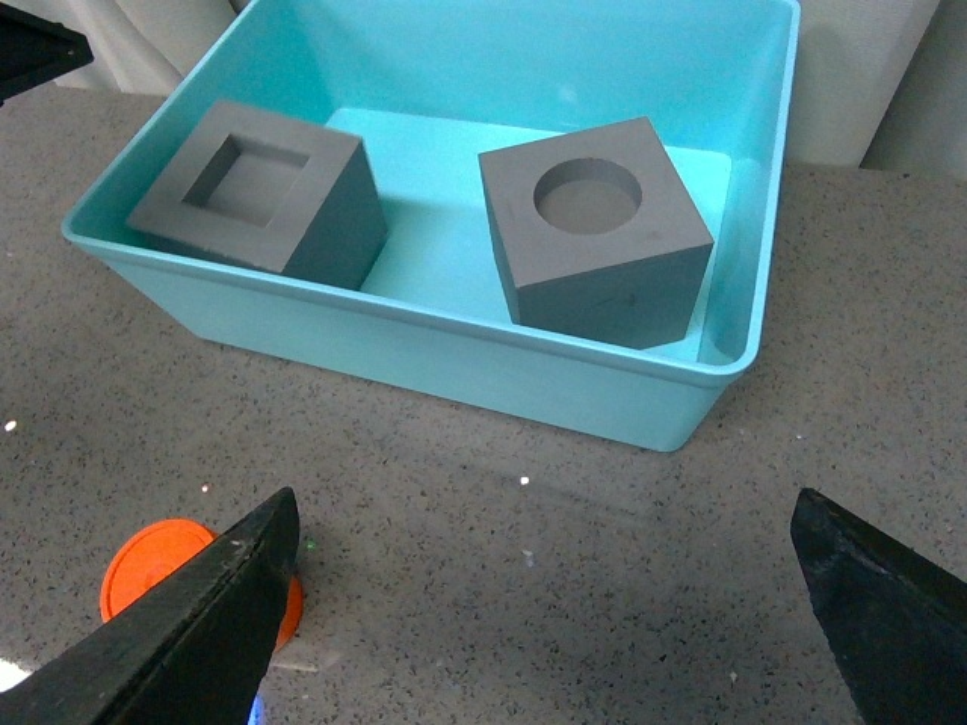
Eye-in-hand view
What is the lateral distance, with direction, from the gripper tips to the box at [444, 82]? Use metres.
0.037 metres left
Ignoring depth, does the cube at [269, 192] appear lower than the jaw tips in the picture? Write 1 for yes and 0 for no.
0
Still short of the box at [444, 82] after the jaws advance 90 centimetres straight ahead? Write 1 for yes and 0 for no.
0
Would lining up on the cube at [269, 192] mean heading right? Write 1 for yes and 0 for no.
0
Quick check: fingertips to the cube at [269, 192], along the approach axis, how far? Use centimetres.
24.5 centimetres
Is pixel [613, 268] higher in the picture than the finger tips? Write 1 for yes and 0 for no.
1
